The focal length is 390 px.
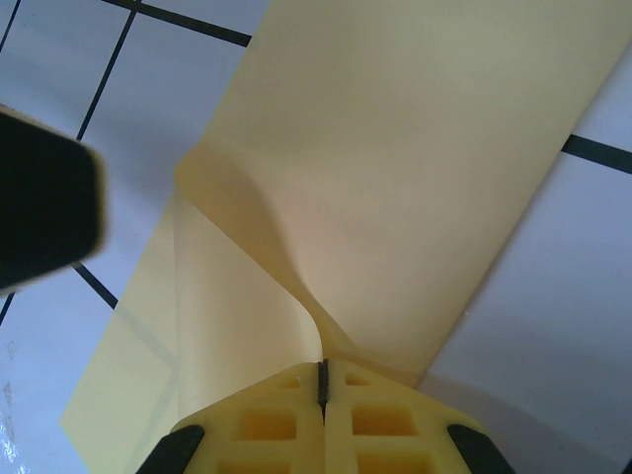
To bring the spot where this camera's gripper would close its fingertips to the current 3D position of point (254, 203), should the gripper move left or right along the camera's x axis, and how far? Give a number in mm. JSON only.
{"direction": "left", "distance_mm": 20}

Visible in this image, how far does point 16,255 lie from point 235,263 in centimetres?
6.5

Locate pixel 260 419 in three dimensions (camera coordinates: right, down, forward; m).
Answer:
(-0.010, 0.032, 0.071)

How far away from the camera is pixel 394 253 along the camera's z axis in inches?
3.68

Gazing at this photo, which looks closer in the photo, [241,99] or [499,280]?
[499,280]

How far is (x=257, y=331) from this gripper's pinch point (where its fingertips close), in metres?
0.03

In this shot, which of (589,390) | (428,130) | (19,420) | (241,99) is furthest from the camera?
(19,420)

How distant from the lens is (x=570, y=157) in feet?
0.26

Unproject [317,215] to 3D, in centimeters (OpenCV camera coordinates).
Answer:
(0.0, -0.7, 10.4)

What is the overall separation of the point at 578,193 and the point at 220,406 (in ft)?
0.27

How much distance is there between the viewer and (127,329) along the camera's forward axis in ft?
0.43

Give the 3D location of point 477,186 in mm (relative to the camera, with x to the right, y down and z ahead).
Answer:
(36, -12, 87)

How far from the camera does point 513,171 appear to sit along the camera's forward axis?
8.4 cm

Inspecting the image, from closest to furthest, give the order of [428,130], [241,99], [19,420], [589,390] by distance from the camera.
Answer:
1. [589,390]
2. [428,130]
3. [241,99]
4. [19,420]

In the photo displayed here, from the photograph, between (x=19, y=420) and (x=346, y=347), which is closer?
(x=346, y=347)

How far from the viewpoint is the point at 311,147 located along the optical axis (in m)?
0.11

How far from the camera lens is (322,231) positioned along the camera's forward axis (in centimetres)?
10.3

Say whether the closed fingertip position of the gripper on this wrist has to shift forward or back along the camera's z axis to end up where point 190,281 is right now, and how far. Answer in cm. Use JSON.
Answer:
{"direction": "forward", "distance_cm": 2.9}

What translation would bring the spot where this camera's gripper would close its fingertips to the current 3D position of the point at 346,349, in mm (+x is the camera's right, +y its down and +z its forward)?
(5, -8, 3)

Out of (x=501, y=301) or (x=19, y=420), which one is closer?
(x=501, y=301)

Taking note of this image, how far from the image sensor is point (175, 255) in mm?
127

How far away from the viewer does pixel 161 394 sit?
12.2cm

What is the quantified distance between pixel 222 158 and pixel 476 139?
7.4 cm

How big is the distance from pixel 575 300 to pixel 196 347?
0.10m

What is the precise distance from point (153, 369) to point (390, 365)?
0.08 metres

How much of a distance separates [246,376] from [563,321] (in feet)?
0.26

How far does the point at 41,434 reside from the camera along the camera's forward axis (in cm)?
14.7
